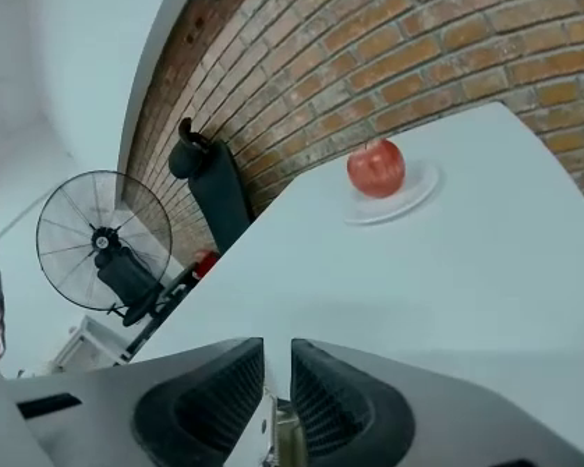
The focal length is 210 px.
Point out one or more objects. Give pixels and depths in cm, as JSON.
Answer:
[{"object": "red apple", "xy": [377, 167], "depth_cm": 26.8}]

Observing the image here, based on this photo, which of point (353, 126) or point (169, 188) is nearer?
point (353, 126)

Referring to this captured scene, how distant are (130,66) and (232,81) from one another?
43.9 cm

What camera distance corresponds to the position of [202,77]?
643 mm

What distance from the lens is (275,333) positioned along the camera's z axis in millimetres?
216

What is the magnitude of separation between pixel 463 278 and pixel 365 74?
0.523 meters

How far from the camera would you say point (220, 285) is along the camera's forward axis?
0.387 m

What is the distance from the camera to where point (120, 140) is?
954 millimetres

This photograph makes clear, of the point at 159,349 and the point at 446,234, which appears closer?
the point at 446,234

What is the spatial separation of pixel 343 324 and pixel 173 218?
179.4cm

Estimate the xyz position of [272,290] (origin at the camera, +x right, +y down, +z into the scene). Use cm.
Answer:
(-2.7, 7.9, 28.5)

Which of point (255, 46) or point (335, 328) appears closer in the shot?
point (335, 328)

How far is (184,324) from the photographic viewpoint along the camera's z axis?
1.121 ft

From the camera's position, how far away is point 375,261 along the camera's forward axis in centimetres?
22.0

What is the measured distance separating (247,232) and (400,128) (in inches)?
19.28

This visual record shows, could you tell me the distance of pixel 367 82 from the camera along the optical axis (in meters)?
0.457

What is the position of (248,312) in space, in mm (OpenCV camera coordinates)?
(-58, 108, 272)

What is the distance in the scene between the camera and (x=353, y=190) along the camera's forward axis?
0.371 meters
